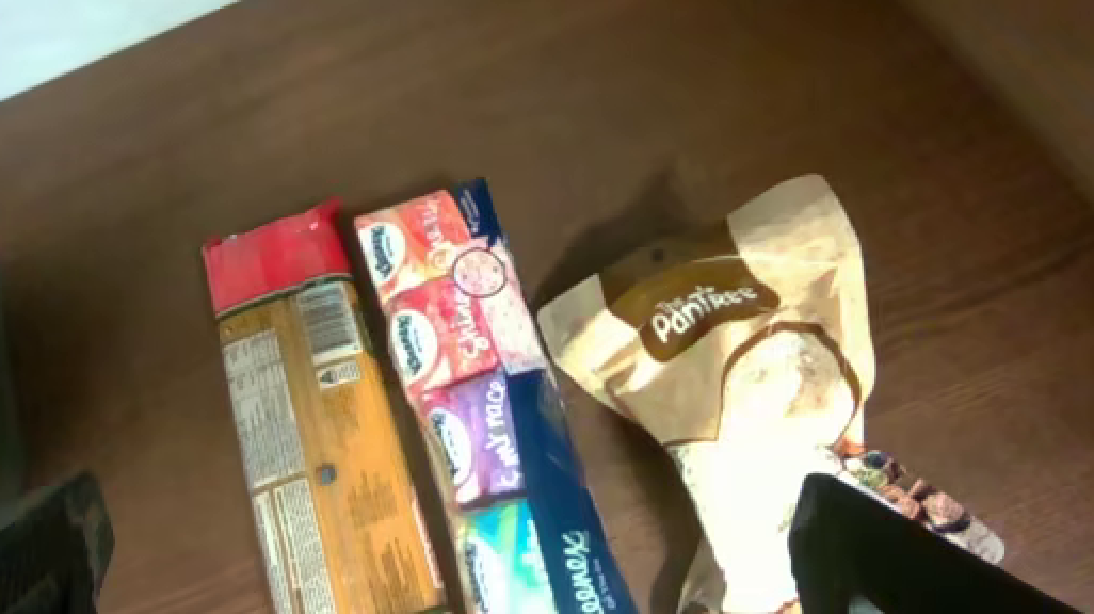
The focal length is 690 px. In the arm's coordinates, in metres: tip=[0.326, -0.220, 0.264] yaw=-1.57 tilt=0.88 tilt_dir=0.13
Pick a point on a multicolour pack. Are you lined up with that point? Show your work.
Multicolour pack: at (536, 566)
Spot straight below the gripper: (531, 554)
Error right in the picture ≈ 0.001 m
Error up in the picture ≈ -0.005 m
Picture right, in the arm's axes = (cos(yaw), sin(yaw)) = (cos(-1.57), sin(-1.57)) = (0.001, -1.000)
Picture up, in the arm's axes = (-sin(yaw), cos(yaw)) = (1.000, 0.001)
Move = error right × picture right + error up × picture up = 0.001 × (0.001, -1.000) + (-0.005) × (1.000, 0.001) = (-0.005, -0.001) m
Goal = tip + move = (0.326, -0.220) + (-0.005, -0.001) = (0.321, -0.221) m
Distance to move = √((-0.005)² + (-0.001)²) = 0.005 m
Lined up (within 0.02 m)? 0.005 < 0.02, so yes
